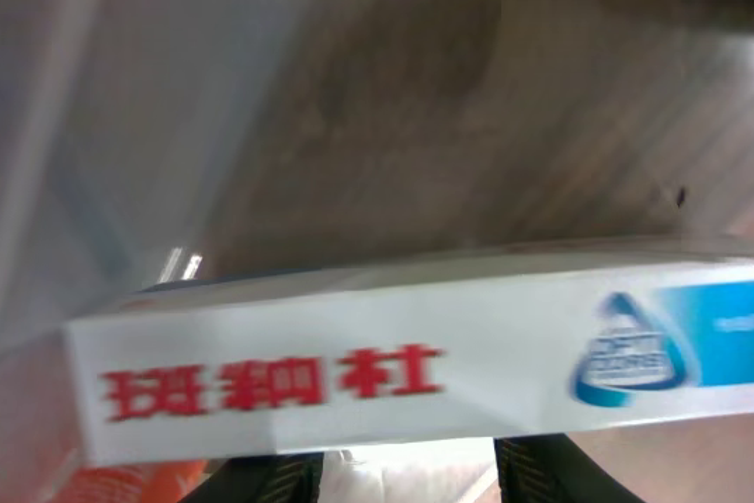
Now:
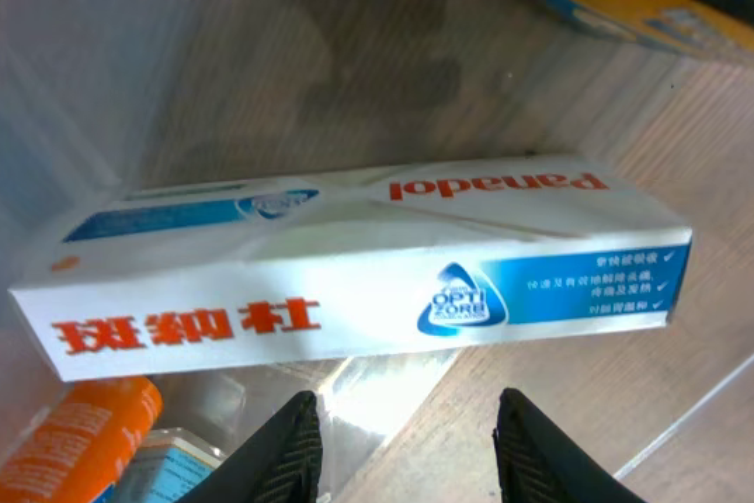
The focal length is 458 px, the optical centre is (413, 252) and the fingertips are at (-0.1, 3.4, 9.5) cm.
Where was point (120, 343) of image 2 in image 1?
[180, 406]
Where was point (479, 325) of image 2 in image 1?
[658, 388]
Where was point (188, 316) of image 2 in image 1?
[273, 368]
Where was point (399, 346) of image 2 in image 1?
[545, 422]
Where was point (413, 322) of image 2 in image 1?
[563, 382]
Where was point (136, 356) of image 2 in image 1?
[197, 427]
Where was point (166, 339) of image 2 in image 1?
[239, 402]
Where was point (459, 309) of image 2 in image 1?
[629, 363]
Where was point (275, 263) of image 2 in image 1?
[393, 292]
